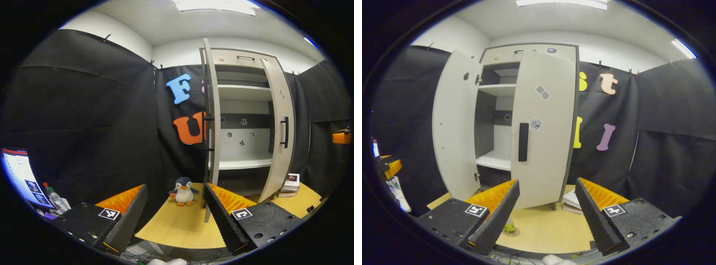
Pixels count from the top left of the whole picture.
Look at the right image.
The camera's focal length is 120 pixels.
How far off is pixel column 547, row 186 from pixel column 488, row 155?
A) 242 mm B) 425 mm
B)

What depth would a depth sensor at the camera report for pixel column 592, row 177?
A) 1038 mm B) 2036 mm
A)

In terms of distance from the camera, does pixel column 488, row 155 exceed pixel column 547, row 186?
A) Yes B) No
A)

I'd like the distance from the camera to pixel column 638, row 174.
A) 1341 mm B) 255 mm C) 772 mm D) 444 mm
C)

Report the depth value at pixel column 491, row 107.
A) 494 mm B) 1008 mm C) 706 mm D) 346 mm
C)

